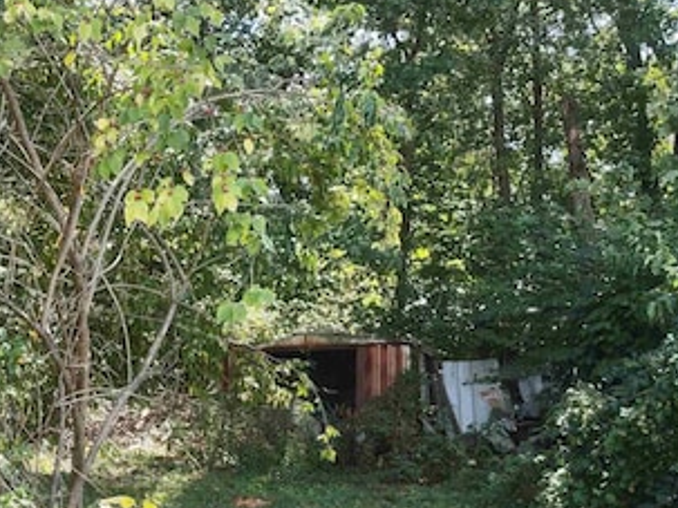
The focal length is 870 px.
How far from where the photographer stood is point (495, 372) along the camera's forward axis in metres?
9.58

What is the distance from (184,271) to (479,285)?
6.72m

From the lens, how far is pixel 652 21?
11.4m

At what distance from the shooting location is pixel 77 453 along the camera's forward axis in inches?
125

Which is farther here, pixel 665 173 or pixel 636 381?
pixel 665 173

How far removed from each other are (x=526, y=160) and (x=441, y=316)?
4.01m

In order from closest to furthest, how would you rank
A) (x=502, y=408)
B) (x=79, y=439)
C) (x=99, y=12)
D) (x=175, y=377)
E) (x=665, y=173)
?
(x=99, y=12)
(x=79, y=439)
(x=175, y=377)
(x=665, y=173)
(x=502, y=408)

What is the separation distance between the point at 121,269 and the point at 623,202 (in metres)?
7.81

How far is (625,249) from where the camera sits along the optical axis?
24.8ft

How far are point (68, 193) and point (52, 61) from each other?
1.89 feet

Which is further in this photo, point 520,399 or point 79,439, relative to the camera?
point 520,399

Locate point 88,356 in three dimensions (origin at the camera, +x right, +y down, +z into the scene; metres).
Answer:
(-0.95, 0.39, 3.19)

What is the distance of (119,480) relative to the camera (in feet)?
25.3

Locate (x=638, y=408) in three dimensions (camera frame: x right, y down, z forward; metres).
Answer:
(2.05, 1.08, 6.17)

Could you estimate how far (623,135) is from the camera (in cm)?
1279

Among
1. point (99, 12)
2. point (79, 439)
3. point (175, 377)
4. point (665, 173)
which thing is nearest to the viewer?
point (99, 12)

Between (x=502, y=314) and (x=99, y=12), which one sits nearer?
(x=99, y=12)

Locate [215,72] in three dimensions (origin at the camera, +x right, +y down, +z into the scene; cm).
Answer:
(-32, -46, 228)

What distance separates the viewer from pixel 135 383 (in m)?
3.13

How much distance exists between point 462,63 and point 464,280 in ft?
8.00

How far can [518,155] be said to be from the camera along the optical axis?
13.2 m

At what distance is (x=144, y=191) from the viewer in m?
2.15

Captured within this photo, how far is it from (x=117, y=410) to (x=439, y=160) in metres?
8.58
